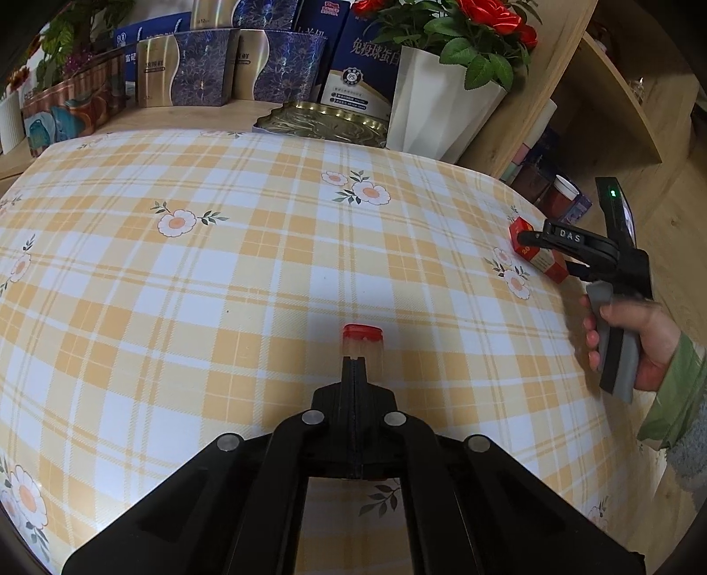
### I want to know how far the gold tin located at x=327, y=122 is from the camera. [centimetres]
42.3

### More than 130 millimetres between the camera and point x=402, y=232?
yes

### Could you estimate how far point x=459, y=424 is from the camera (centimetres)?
13.9

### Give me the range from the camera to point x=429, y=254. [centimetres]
22.0

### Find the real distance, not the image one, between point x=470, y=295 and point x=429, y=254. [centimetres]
4.8

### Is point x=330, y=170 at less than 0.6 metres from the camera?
yes

